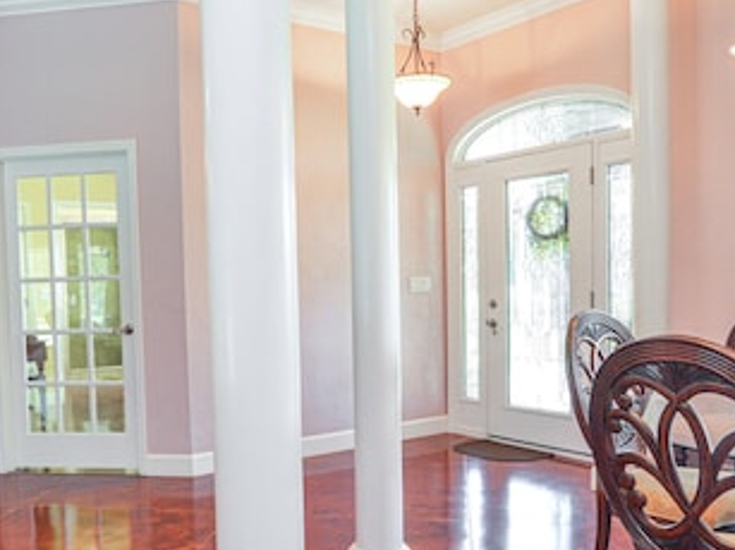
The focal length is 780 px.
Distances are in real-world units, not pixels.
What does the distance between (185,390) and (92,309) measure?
831 millimetres

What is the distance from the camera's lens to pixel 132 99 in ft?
15.7

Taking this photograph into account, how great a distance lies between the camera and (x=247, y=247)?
5.25 feet

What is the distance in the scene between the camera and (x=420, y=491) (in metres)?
4.34

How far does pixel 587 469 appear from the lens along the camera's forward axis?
4802 mm

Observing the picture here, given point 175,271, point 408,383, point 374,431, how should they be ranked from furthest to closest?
point 408,383
point 175,271
point 374,431

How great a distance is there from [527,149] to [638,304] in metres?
1.50

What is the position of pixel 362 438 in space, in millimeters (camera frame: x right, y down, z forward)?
(-24, 652, 3041)

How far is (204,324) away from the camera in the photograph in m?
4.86

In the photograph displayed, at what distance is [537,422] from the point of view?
5.36 meters

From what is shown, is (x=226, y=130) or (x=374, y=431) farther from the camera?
(x=374, y=431)

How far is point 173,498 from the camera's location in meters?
4.23

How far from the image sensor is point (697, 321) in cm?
453

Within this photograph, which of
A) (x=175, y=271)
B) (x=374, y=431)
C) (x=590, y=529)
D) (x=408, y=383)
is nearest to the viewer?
(x=374, y=431)

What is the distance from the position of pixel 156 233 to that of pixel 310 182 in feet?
3.71

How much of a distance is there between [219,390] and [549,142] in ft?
13.8

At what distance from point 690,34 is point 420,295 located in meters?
2.42

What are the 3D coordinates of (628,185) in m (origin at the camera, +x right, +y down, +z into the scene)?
(1.57, -0.53, 4.94)

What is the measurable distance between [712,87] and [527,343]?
197cm

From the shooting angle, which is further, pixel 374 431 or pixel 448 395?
pixel 448 395

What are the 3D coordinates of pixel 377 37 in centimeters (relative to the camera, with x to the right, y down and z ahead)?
(3, -90, 306)

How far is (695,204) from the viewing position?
4521 mm
